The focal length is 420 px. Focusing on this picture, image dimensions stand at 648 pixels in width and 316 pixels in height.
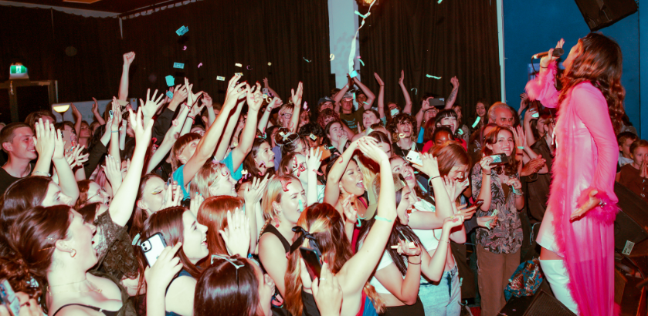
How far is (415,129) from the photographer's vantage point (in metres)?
5.25

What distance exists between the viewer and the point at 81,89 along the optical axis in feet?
33.0

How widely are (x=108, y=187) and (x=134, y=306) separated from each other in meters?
1.73

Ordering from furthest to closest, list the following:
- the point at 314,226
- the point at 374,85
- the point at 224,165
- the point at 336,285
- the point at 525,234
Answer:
the point at 374,85 → the point at 525,234 → the point at 224,165 → the point at 314,226 → the point at 336,285

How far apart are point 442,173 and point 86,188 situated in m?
2.37

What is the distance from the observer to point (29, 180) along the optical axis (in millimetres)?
2012

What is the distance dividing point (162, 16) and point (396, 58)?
6.14 metres

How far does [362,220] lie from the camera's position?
7.73 ft

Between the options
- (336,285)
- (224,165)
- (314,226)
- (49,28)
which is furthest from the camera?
(49,28)

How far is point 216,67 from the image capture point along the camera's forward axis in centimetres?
984

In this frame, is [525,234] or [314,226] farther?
[525,234]

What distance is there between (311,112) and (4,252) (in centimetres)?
694

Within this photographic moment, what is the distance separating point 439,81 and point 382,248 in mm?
5984

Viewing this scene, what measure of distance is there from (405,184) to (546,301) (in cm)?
98

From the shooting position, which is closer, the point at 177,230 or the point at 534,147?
the point at 177,230

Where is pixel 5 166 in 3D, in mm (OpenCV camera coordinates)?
(-2454, 63, 3244)

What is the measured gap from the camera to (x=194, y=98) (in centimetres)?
380

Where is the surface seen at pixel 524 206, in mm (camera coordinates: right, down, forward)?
(1678, 411, 3529)

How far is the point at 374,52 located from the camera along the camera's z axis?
755 centimetres

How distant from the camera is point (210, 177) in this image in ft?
8.61

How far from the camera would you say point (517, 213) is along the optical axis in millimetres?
3172

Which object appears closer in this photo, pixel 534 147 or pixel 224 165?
pixel 224 165

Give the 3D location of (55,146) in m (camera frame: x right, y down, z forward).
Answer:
(-1.55, -0.07, 2.43)
